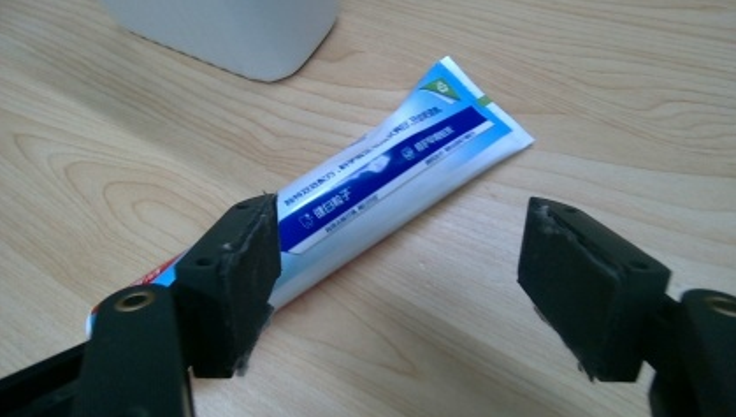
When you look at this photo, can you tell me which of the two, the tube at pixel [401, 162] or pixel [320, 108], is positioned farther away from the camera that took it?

pixel [320, 108]

